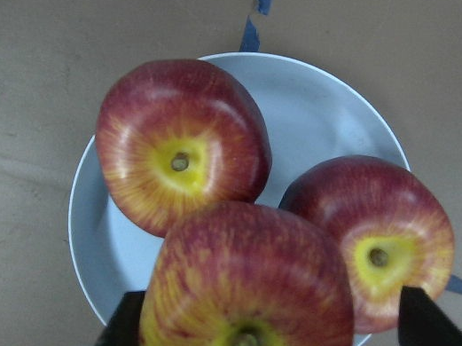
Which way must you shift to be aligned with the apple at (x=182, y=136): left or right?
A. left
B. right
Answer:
A.
